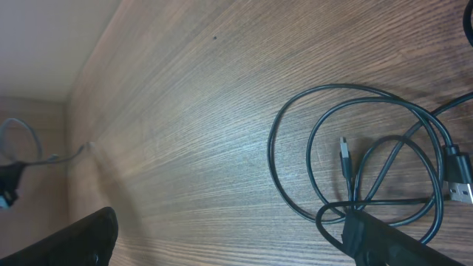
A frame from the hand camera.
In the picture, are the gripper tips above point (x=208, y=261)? yes
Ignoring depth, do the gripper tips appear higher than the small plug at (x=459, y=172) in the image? no
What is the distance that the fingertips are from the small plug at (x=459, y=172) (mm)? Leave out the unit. 137
